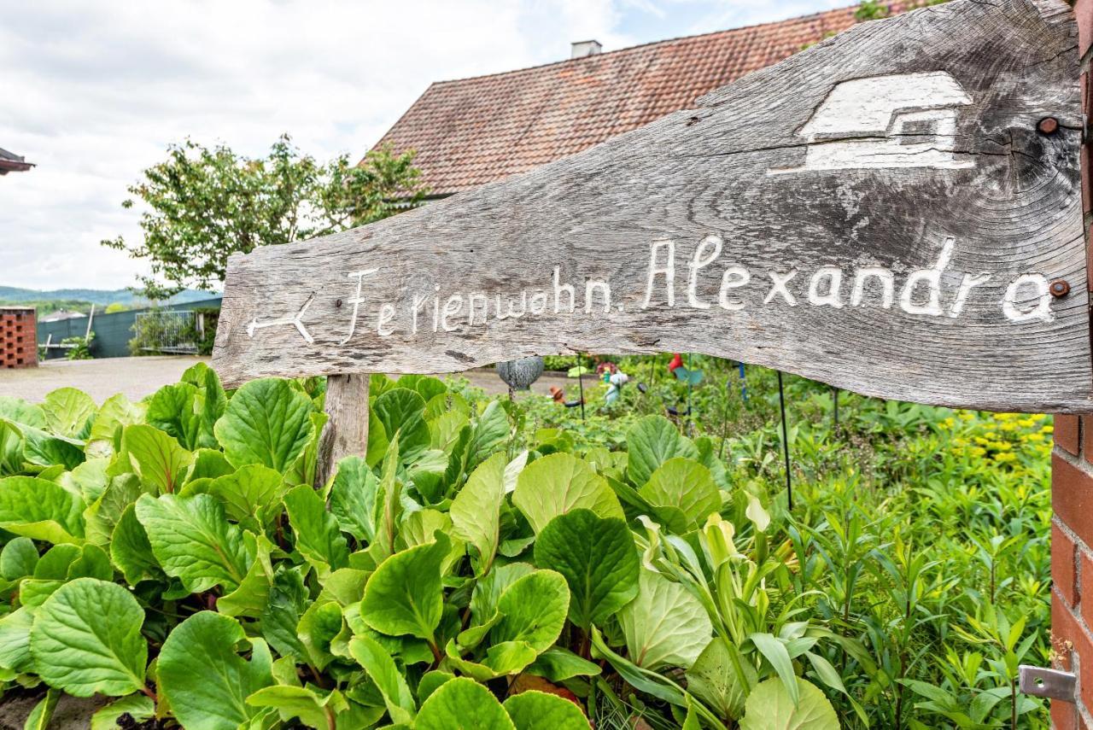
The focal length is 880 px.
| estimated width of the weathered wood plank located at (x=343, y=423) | 0.07 m |
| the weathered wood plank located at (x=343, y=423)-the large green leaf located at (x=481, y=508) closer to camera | The large green leaf |
